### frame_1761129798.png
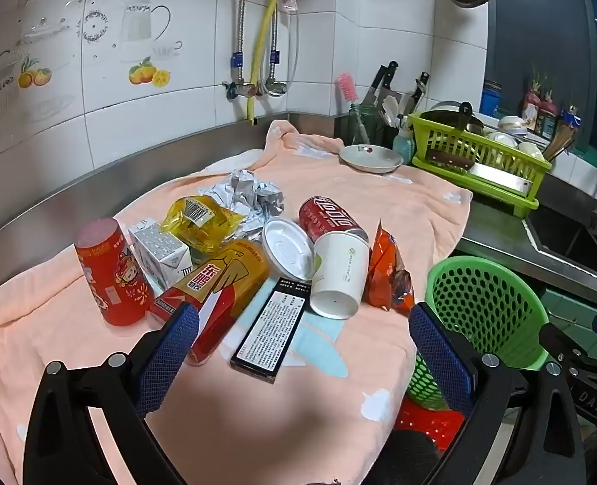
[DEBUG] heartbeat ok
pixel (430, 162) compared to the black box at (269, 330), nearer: The black box at (269, 330).
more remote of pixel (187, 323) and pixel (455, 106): Pixel (455, 106).
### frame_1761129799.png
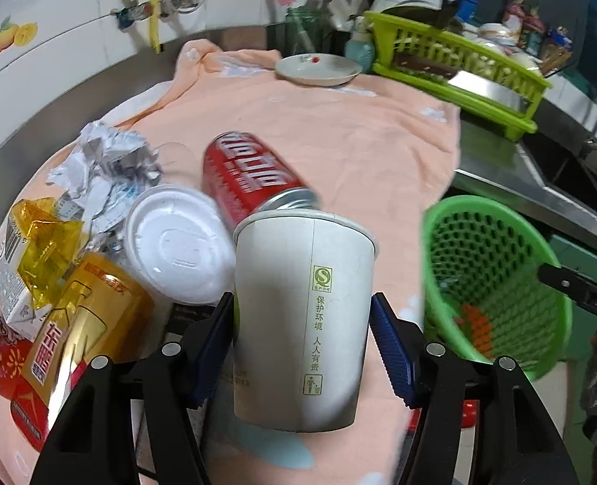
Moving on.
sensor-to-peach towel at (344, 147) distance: 31 cm.
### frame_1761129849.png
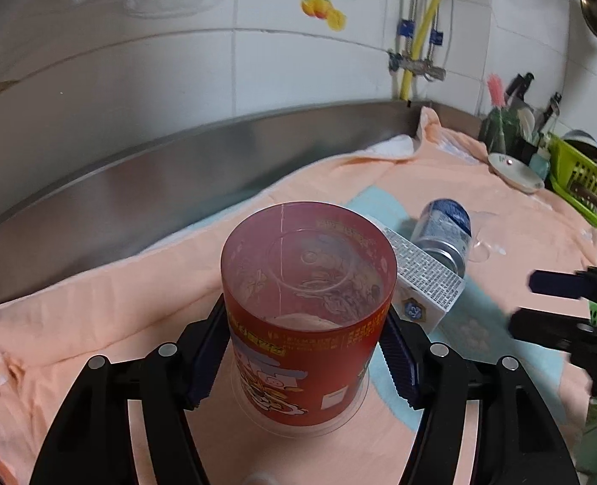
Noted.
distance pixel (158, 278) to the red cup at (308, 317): 20 cm.
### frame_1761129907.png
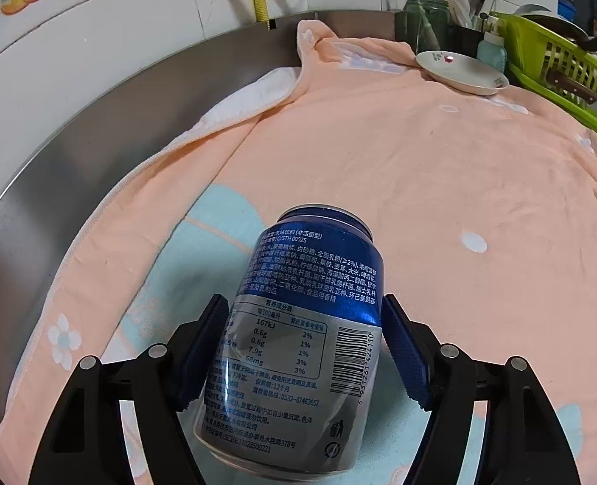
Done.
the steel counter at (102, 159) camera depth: 18 cm.
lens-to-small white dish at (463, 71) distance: 35 cm.
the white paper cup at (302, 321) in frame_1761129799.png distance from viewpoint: 9 cm.
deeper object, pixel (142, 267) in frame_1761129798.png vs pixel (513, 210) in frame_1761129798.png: Pixel (513, 210) in frame_1761129798.png.
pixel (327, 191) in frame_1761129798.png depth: 55 cm.
